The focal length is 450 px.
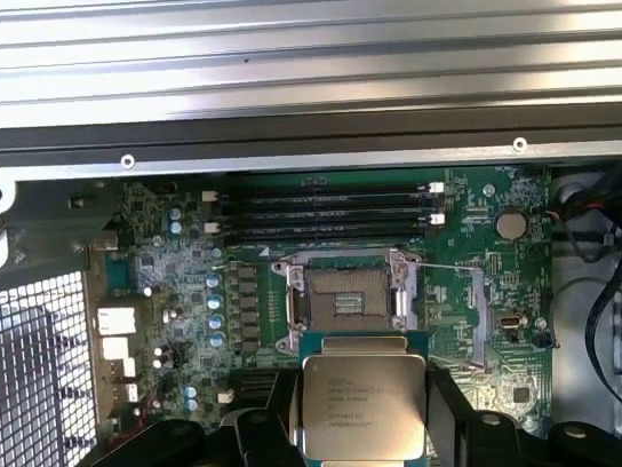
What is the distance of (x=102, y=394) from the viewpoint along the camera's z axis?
29.3cm

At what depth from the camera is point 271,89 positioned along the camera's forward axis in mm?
331

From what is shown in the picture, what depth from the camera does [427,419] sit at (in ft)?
0.471

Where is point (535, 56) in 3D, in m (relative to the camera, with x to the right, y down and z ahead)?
(0.161, -0.127, 0.316)

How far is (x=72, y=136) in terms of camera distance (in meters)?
0.162

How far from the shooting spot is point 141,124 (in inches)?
6.32

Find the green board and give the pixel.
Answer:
[479,248]

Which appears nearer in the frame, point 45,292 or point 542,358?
point 45,292

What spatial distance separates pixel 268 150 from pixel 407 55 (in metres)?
0.209

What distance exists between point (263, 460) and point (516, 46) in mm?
330

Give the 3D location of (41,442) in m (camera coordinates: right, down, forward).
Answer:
(-0.135, 0.105, 0.227)

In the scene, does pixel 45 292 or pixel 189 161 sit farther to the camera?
pixel 45 292

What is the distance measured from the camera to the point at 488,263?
1.013 feet

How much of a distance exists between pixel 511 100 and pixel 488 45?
0.141 feet

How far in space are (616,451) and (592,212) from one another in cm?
28.1

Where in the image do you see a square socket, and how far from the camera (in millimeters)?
(347, 298), 307 millimeters

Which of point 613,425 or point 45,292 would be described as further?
point 613,425

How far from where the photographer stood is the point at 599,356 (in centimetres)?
32.2

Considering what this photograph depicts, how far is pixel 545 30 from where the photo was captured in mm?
314
